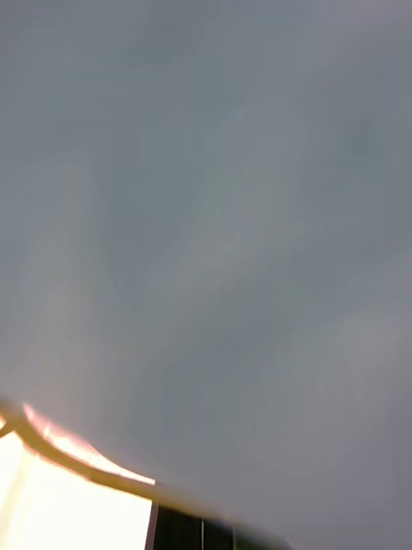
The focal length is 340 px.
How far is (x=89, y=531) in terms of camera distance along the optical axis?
298 mm
